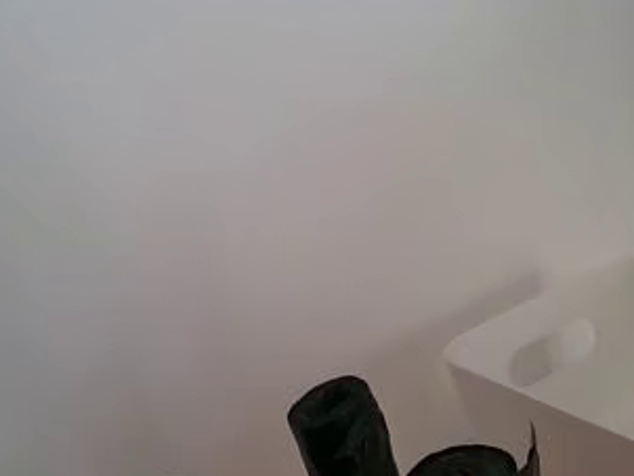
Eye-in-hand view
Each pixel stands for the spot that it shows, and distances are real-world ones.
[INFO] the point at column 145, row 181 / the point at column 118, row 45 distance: 7.9 cm
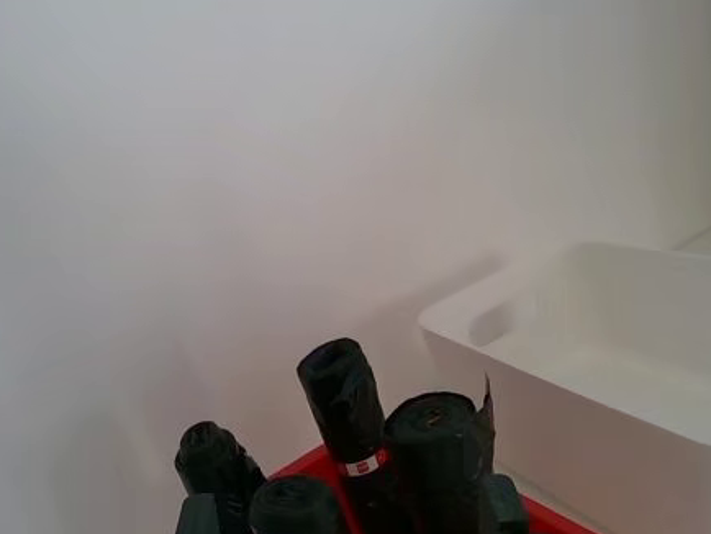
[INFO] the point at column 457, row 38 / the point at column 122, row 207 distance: 34.4 cm
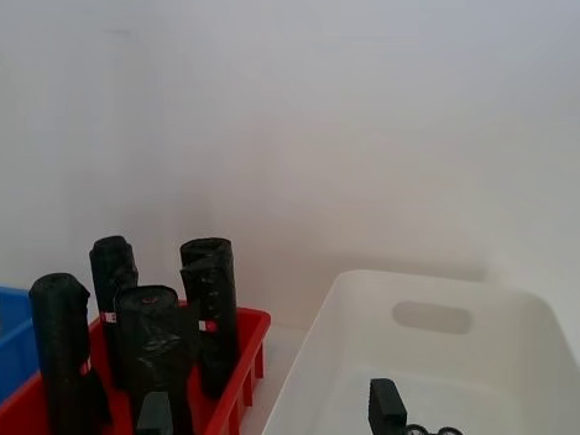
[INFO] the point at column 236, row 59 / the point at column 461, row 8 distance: 22.4 cm
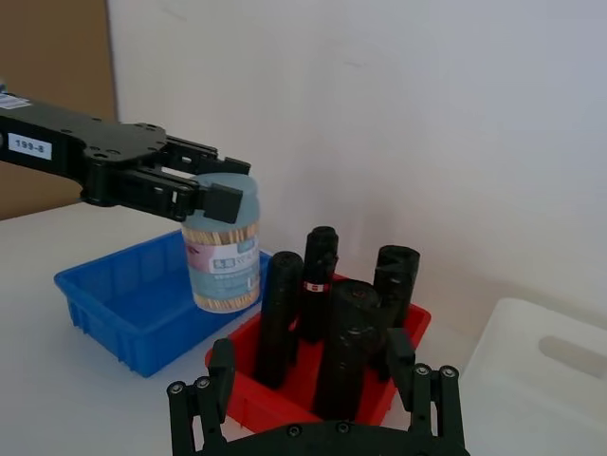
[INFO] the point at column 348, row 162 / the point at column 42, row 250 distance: 54.0 cm
